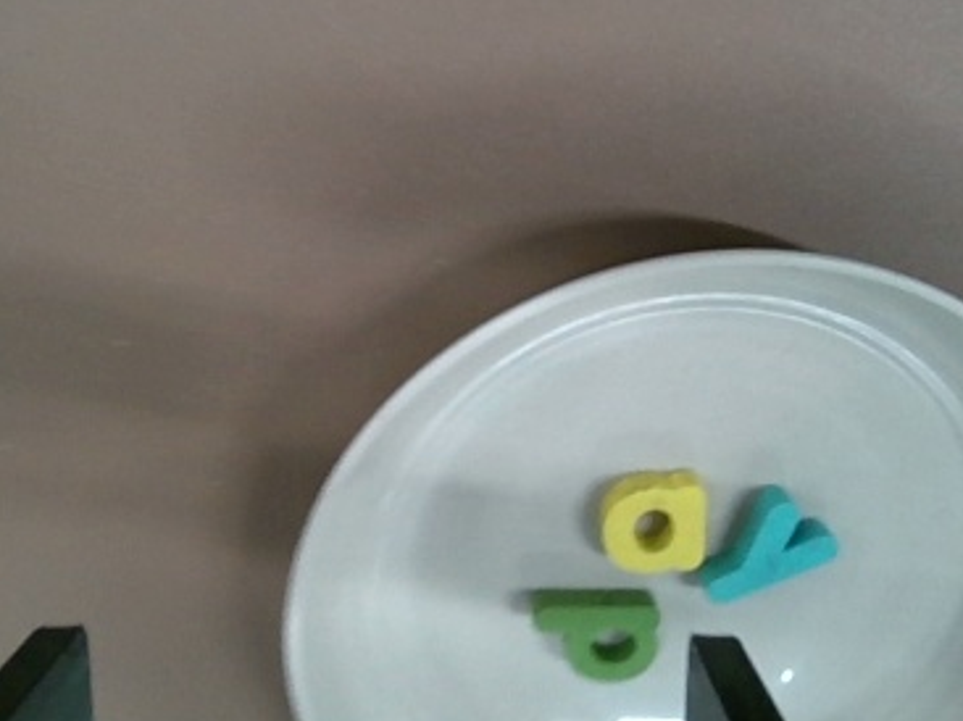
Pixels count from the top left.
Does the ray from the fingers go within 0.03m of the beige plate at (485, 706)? no
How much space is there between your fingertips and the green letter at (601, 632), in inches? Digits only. 4
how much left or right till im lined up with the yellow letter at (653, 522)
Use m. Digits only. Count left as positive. -0.06
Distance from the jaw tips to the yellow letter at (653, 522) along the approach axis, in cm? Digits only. 9
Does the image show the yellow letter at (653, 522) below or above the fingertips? above
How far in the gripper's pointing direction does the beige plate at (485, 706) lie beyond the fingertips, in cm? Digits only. 10
